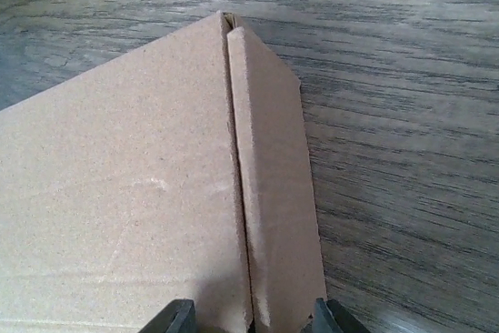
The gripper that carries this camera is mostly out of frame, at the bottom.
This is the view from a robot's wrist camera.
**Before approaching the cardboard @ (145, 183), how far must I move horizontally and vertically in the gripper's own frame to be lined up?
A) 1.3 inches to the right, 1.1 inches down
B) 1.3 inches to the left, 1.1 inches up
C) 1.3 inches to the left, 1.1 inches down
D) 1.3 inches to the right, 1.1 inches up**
B)

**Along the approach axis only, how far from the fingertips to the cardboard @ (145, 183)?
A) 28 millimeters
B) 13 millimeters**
A)

